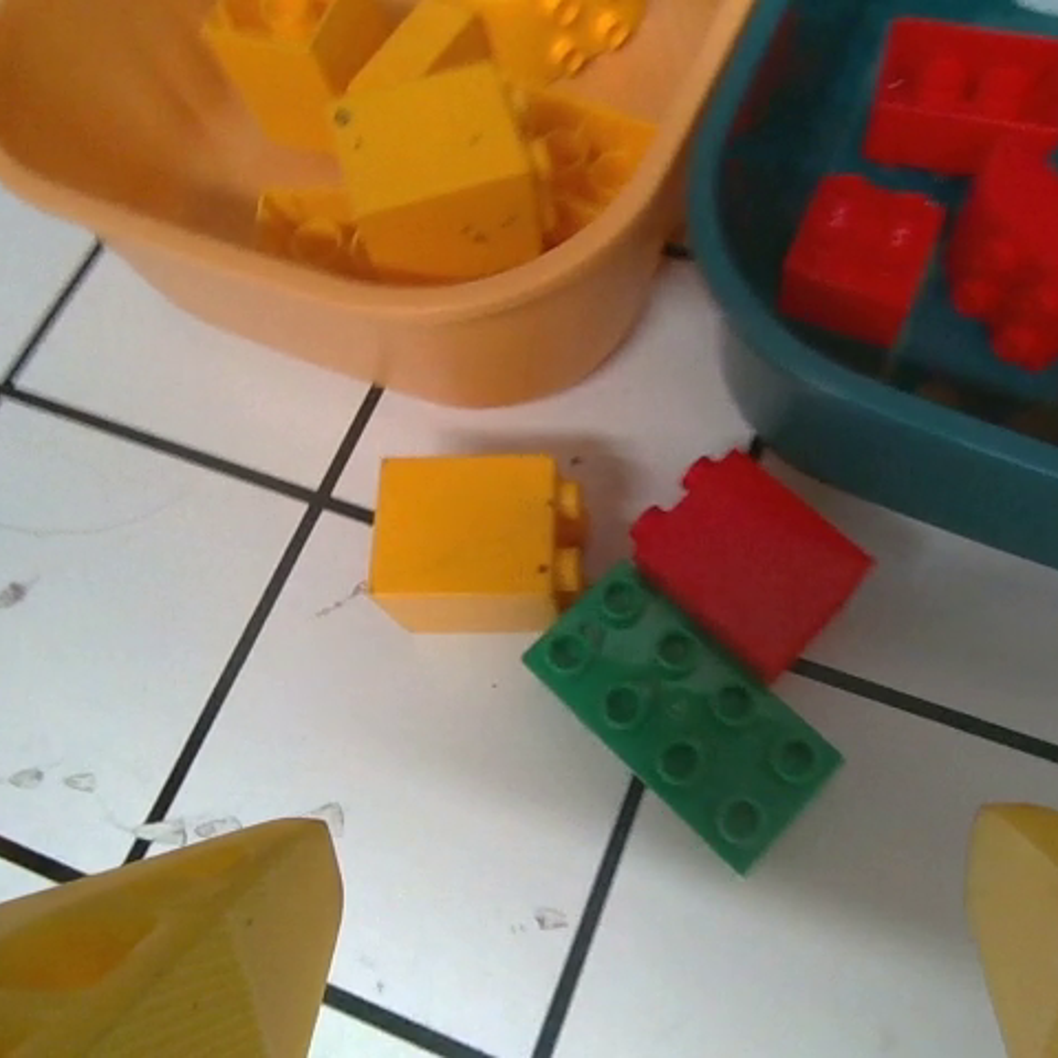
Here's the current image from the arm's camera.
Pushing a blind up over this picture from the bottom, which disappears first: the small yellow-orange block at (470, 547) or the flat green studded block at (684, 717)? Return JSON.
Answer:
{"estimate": "the flat green studded block"}
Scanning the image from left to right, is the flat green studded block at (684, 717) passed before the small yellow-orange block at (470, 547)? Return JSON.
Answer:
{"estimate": "no"}
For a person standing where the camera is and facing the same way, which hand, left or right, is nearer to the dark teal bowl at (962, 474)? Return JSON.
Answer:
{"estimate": "right"}
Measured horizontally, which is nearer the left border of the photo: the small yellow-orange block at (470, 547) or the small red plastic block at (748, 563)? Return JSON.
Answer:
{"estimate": "the small yellow-orange block"}
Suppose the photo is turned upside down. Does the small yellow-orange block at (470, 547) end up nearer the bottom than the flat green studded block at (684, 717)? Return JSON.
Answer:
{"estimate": "yes"}
